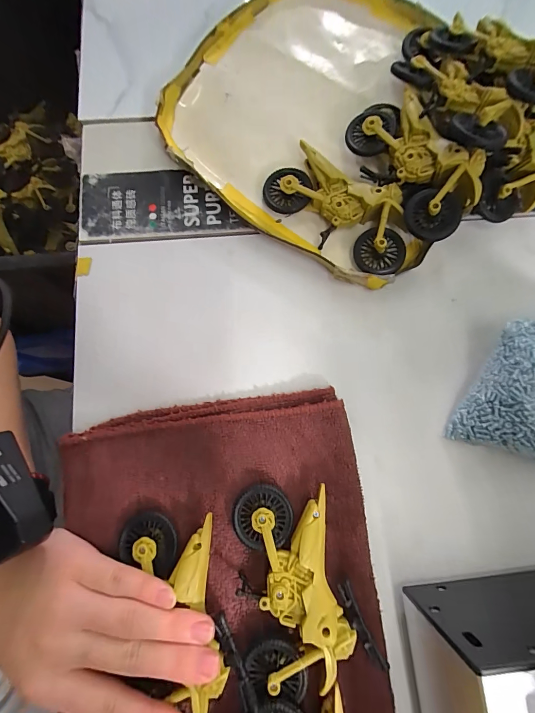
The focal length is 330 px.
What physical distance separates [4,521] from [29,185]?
0.477 m

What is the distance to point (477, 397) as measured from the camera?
0.225 m

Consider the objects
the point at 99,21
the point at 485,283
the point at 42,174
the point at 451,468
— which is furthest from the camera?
the point at 42,174

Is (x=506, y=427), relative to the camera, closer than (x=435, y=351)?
Yes

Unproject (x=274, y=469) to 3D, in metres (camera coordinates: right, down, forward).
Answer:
(0.004, 0.077, 0.225)

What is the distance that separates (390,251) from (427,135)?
0.086m

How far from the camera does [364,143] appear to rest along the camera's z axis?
0.267 metres

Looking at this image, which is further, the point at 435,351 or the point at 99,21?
the point at 99,21

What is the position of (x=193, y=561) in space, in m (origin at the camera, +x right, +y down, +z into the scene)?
(-0.044, 0.122, 0.197)

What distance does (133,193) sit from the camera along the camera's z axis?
26.9cm

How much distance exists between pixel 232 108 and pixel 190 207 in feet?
0.360

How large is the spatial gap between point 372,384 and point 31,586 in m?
0.244

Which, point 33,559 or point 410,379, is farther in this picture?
point 410,379

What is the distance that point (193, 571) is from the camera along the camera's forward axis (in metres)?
0.196

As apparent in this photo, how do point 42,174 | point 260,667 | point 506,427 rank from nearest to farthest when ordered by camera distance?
point 260,667, point 506,427, point 42,174

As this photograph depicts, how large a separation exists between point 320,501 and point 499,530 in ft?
0.431

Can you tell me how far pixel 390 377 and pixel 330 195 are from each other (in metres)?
0.145

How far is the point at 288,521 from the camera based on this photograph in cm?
21.0

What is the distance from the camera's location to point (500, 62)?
0.244m

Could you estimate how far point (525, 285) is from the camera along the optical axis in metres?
0.265

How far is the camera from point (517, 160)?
256 mm

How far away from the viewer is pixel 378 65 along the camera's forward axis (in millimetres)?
306

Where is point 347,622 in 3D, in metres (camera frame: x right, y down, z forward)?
(0.047, 0.156, 0.195)
